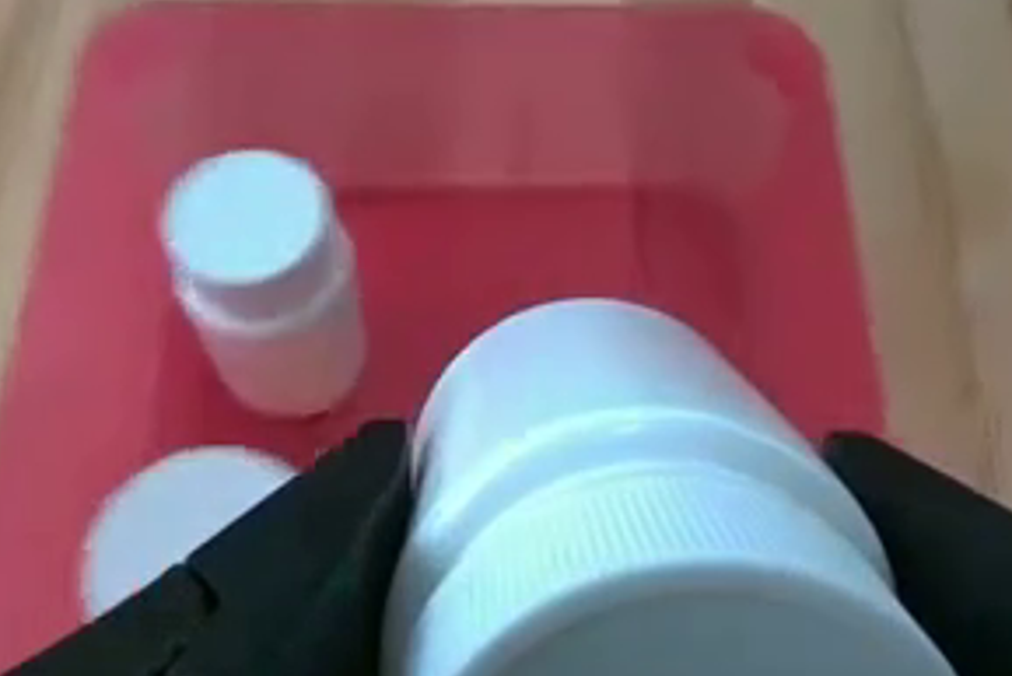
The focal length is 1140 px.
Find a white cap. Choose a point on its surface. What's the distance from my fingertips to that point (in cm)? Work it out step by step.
Where the fingertips would meet: pixel (638, 491), depth: about 11.0 cm
White cap: pixel (201, 488), depth: about 22.7 cm
Ahead = object depth - fingertip depth = 22.7 - 11.0 = 11.7 cm
Right of the fingertips: about -7.7 cm
Down from the fingertips: about 2.0 cm
Distance = sqrt(ahead^2 + right^2 + down^2) = sqrt(11.7^2 + (-7.7)^2 + 2.0^2) = 14.1 cm
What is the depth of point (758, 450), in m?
0.078
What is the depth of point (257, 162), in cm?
25.8
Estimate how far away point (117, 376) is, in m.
0.310
